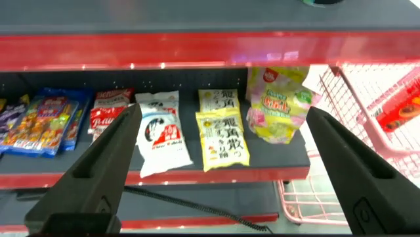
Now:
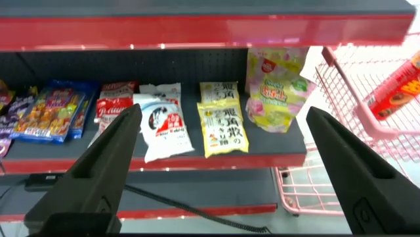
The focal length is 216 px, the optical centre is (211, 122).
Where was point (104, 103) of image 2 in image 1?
[98, 112]
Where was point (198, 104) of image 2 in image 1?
[197, 113]
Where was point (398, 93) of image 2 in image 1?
[408, 105]
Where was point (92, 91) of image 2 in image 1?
[86, 99]
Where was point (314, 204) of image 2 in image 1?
[317, 214]
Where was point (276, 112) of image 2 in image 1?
[279, 124]
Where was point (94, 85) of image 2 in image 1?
[88, 93]
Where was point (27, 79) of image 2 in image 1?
[18, 86]
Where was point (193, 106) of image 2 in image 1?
[191, 116]
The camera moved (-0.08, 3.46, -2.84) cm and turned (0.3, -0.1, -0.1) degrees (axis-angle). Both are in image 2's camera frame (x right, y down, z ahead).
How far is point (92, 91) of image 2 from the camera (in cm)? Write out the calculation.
Match in image 1: (86, 99)
Lens distortion: small
Without the rotation = (86, 99) rotated by (-0.3, 0.1, 0.1) degrees = (87, 100)
Parallax in y = 100 − 91 = 9 px, too small to triangulate
Estimated depth ≈ 71.8 cm
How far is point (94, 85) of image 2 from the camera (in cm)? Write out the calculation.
Match in image 1: (88, 93)
Lens distortion: small
Without the rotation = (88, 93) rotated by (-0.3, 0.1, 0.1) degrees = (89, 94)
Parallax in y = 94 − 85 = 9 px, too small to triangulate
Estimated depth ≈ 72.8 cm
